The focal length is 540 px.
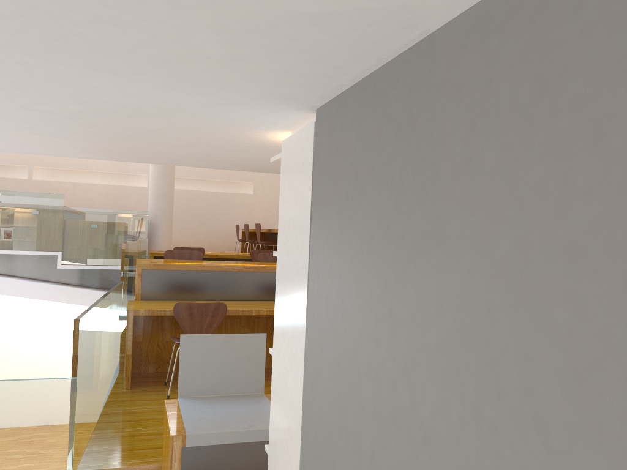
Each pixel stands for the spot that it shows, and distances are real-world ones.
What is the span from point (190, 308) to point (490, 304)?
135 inches

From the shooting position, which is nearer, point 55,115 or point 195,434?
point 55,115

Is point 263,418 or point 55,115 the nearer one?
point 55,115

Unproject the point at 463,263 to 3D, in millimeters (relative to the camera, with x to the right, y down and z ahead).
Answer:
(213, 40, 768)

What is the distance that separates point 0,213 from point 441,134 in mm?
7382

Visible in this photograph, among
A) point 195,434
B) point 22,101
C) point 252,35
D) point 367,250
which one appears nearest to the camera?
point 252,35

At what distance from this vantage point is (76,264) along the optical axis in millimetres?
7268

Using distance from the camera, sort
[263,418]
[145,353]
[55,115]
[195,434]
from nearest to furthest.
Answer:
[55,115]
[195,434]
[263,418]
[145,353]

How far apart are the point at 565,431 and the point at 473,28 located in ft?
1.77

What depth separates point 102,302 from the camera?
11.0 ft

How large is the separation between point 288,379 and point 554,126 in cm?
119

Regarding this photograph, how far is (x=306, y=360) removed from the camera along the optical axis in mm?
1438

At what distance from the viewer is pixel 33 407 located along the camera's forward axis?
2517 millimetres

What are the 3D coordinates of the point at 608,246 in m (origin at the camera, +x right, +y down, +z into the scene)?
(0.29, 0.01, 0.53)

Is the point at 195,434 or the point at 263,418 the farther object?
the point at 263,418

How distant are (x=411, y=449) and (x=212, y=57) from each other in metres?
0.80

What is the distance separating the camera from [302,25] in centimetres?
87

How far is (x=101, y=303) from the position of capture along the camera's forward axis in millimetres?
3299

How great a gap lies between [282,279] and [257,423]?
1070 mm

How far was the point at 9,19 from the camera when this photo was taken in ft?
2.97

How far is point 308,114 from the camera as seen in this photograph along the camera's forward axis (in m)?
1.51

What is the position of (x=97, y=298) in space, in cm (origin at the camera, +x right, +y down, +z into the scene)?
(-292, 86, 735)

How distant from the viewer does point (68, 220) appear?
722 cm
